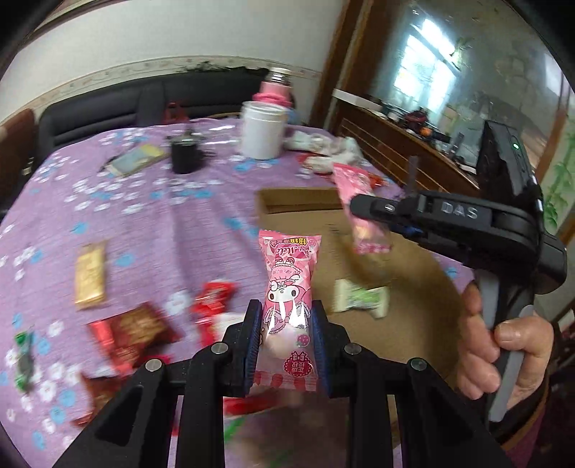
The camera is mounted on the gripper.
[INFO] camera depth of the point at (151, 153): 35 cm.
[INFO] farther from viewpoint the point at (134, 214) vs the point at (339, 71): The point at (339, 71).
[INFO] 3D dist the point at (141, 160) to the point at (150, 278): 27 cm.
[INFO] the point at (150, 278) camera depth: 19 cm.
